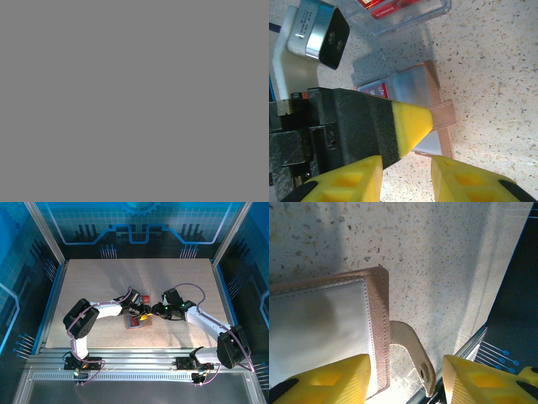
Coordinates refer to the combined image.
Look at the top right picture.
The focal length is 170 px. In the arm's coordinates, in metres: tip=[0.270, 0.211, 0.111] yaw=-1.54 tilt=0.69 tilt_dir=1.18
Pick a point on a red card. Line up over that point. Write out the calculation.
Red card: pixel (395, 6)
Where the gripper would land: (464, 120)
Offset right in the picture ≈ -0.078 m
Offset up in the picture ≈ 0.123 m
Picture right, in the arm's axes = (cos(yaw), sin(yaw)) = (cos(-1.54), sin(-1.54)) = (0.031, -1.000)
Picture up, in the arm's axes = (-sin(yaw), cos(yaw)) = (1.000, 0.031)
Move = offset right × picture right + offset up × picture up = -0.078 × (0.031, -1.000) + 0.123 × (1.000, 0.031) = (0.121, 0.082) m
New position = tip + move = (0.270, 0.211) + (0.121, 0.082) = (0.391, 0.293) m
Distance to move = √(0.121² + 0.082²) = 0.146 m
Lined up to begin with (within 0.02 m)? 0.146 ≥ 0.02, so no
